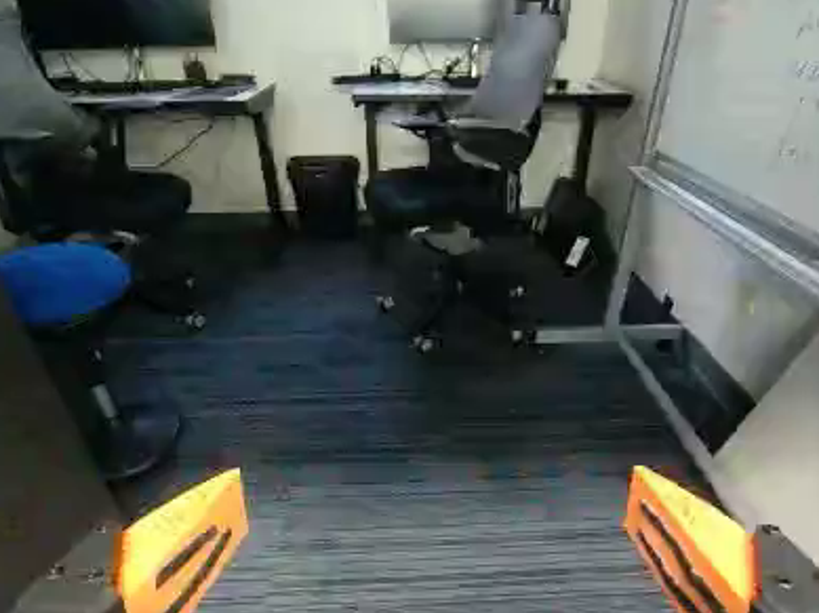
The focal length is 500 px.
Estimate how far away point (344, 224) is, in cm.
276.4
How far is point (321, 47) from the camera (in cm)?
244.2
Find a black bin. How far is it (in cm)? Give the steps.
Position in the image: (321, 180)
Opposite edges: (323, 156), (323, 236)
Size in pixels = 236 − 156 = 80 px
Physical size ≈ 40.8 cm
Distance = focal length × physical size / size in pixels = 500 × 40.8 / 80 = 255.0 cm
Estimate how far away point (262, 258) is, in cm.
256.8
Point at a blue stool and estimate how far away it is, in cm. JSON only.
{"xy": [64, 285], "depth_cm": 105.3}
